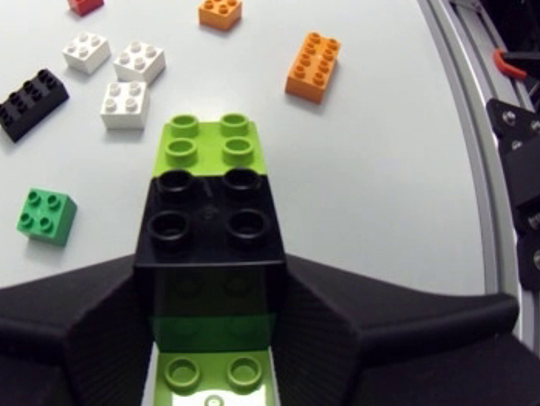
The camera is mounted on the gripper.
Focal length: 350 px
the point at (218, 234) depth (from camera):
7.8 centimetres.
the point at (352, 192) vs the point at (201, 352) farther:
The point at (352, 192).
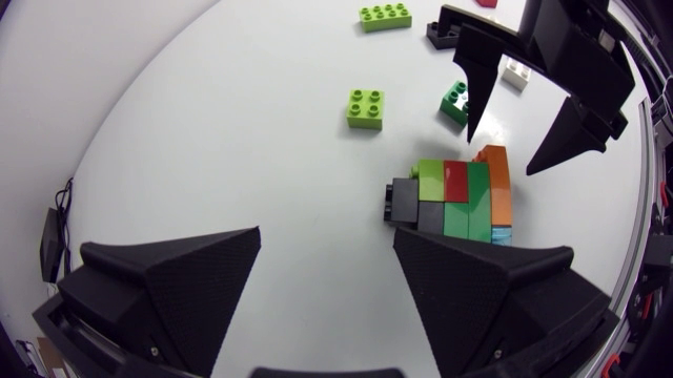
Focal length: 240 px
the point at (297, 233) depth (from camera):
19.8 centimetres.
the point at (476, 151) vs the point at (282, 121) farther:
The point at (282, 121).
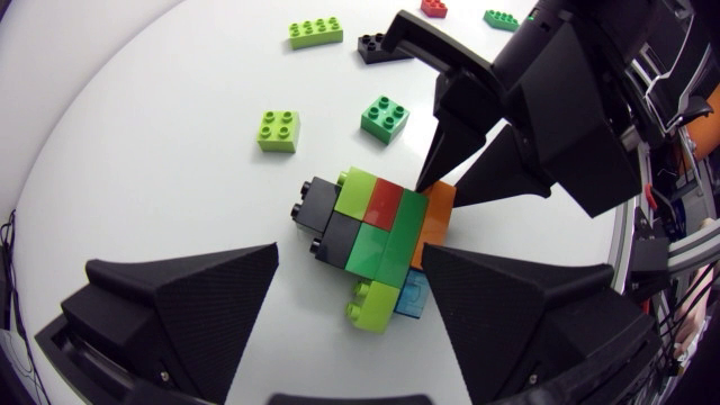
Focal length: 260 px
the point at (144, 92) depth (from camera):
25.5 centimetres.
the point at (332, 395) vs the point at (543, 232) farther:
The point at (543, 232).
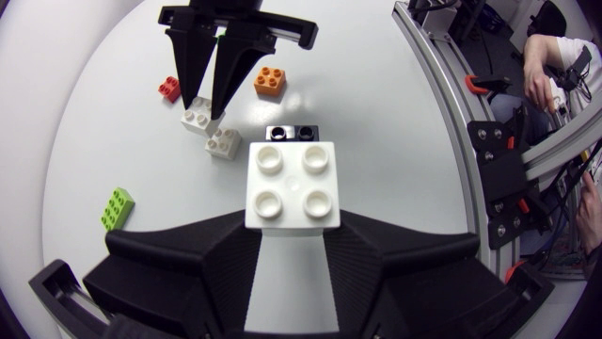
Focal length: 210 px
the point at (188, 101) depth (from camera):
18.3 centimetres.
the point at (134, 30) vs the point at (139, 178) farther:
The point at (134, 30).
